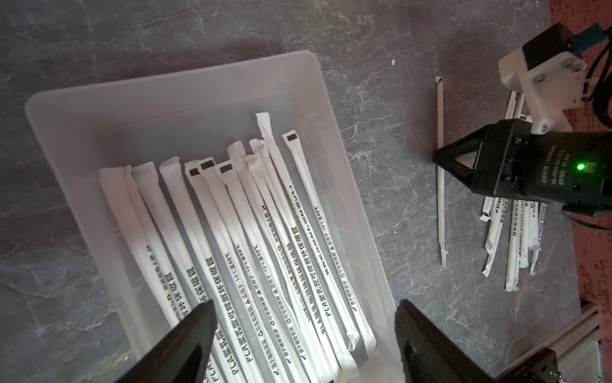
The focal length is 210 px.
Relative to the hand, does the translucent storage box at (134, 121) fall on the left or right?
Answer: Left.
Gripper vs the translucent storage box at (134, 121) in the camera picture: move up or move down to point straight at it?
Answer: Up.
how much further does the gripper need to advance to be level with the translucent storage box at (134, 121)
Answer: 112 mm.
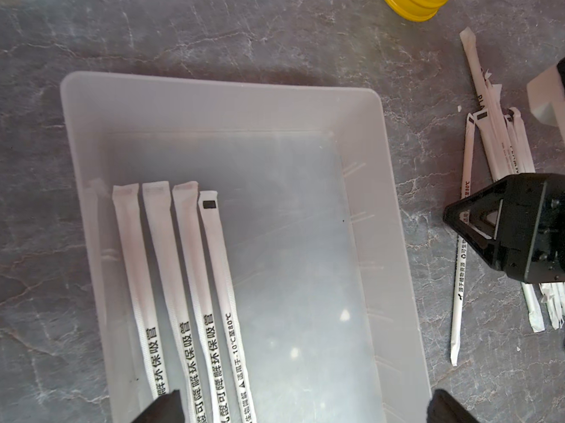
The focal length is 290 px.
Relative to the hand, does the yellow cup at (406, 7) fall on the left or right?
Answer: Right.
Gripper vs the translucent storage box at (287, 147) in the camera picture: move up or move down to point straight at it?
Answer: Up.
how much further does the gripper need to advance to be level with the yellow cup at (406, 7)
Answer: 283 mm.
